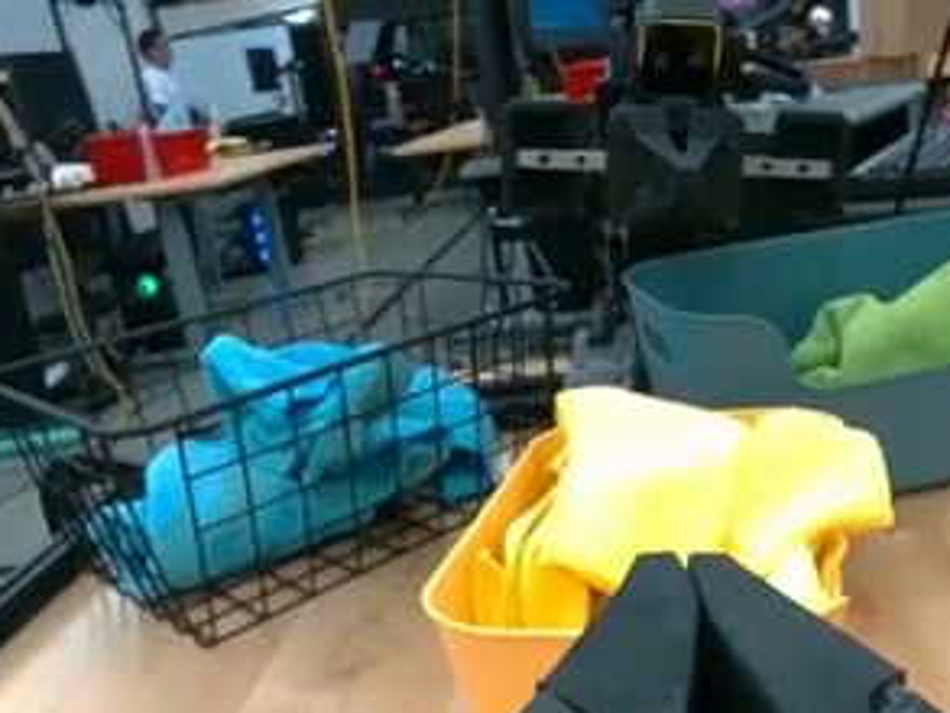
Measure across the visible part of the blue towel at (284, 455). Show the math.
Real size ≈ 12.2 cm
Opposite edges: (249, 345), (312, 543)
Size in the image = √((312 − 249)² + (543 − 345)²) = 208 px
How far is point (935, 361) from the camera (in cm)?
55.8
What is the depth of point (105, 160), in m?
4.411
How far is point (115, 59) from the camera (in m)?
5.038
